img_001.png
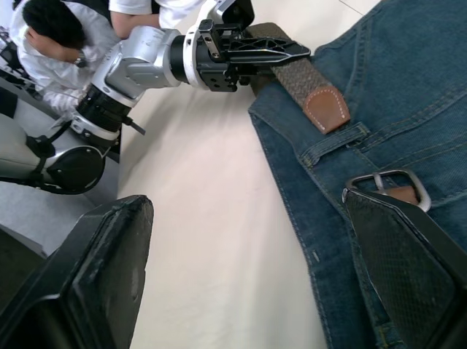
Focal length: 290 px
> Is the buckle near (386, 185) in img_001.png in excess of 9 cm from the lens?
Yes.
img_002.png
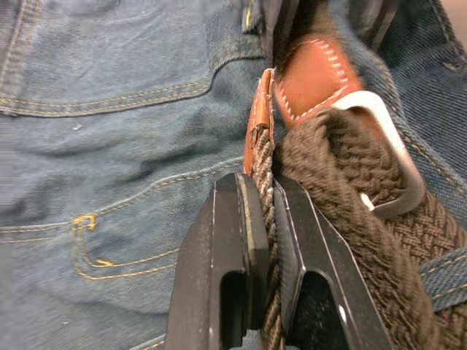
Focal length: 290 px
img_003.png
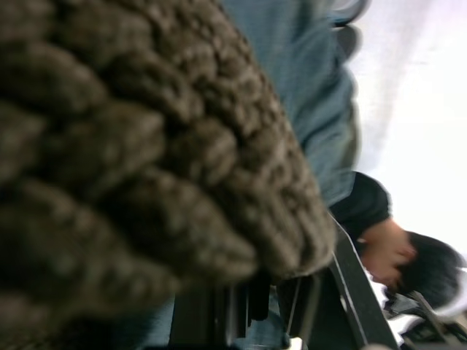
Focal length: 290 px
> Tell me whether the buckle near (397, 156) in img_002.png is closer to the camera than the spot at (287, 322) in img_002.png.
No.
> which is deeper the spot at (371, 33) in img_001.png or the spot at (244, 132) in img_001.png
The spot at (244, 132) in img_001.png.
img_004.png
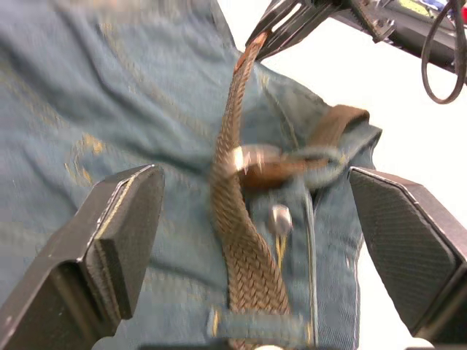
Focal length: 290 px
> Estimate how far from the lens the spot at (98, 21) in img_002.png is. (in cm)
About 21.6 cm.
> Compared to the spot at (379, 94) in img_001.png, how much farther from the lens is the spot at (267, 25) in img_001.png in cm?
About 7.8 cm.
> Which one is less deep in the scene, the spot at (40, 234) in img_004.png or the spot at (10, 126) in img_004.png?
The spot at (40, 234) in img_004.png.
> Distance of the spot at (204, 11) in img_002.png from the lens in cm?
About 18.9 cm.
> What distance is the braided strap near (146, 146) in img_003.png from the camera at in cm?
About 5.0 cm.
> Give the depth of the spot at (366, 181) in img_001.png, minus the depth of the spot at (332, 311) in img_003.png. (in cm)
13.4 cm.
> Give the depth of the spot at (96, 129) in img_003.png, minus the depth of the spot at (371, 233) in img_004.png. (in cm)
-3.7 cm.
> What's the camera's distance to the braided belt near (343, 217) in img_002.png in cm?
About 7.5 cm.
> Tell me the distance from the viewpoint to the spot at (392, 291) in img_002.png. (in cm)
About 6.7 cm.
